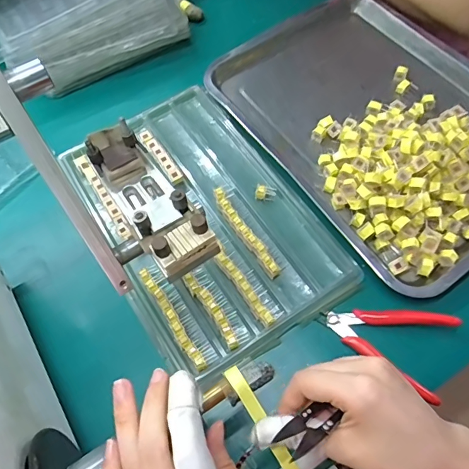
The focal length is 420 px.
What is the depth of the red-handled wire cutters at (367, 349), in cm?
40.1
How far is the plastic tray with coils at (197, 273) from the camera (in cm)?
46.4
